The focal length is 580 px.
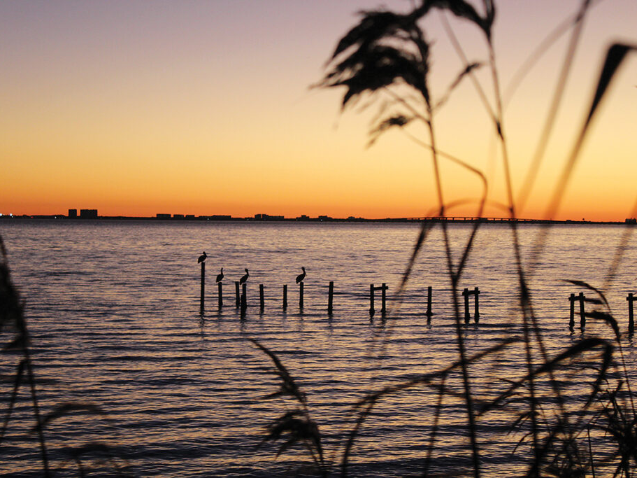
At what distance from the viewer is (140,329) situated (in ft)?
96.1

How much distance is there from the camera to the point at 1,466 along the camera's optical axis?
1229 centimetres

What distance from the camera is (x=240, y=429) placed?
14.6 metres

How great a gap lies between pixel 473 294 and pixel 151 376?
60.4ft

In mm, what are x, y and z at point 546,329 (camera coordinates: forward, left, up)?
(29592, -11798, -4670)

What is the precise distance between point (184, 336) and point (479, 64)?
88.8 ft

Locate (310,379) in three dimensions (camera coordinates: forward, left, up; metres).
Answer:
(19.37, 0.26, -4.73)

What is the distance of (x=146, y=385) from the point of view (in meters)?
18.6

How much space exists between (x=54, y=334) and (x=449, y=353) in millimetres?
18506

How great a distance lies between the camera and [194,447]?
13.4 meters

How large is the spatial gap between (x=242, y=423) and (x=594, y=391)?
1367 centimetres

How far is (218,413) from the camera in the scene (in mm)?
15848

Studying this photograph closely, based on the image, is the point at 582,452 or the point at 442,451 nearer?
the point at 582,452

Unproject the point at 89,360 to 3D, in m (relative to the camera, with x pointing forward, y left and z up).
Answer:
(22.28, 8.78, -4.65)

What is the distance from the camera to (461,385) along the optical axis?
62.2 ft

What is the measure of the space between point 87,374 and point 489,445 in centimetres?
1366

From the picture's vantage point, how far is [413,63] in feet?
6.58

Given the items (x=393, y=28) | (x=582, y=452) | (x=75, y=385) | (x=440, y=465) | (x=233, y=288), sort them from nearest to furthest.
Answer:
(x=393, y=28)
(x=582, y=452)
(x=440, y=465)
(x=75, y=385)
(x=233, y=288)

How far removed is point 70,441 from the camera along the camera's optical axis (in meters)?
13.8

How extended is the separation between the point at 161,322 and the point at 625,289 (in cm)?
3906

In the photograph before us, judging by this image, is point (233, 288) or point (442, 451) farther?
point (233, 288)

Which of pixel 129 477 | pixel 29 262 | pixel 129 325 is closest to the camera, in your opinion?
pixel 129 477

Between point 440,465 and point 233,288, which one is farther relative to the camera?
point 233,288
